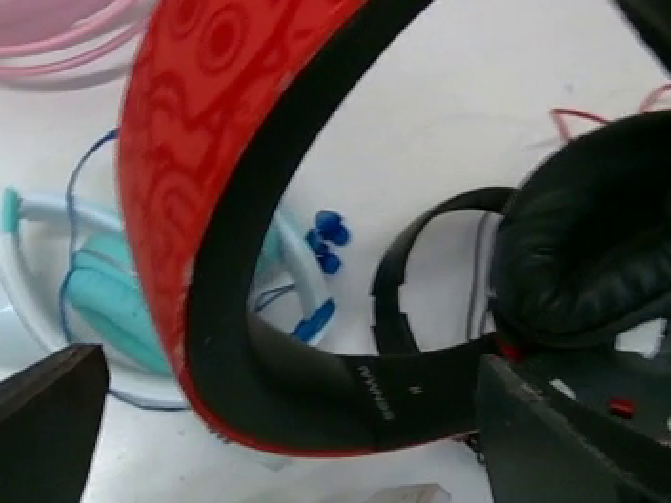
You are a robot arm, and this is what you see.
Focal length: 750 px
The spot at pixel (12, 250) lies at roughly 33.1 cm from the camera.
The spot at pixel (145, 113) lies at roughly 11.5 cm from the camera.
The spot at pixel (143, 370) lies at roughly 33.7 cm from the camera.
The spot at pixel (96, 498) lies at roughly 35.7 cm from the camera.
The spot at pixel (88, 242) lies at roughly 33.3 cm from the camera.
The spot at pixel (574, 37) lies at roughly 52.0 cm from the camera.
